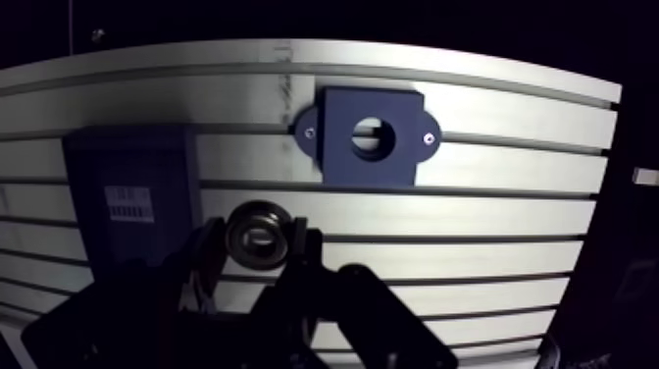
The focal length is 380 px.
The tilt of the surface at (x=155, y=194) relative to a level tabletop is 1°.
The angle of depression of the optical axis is 68°.
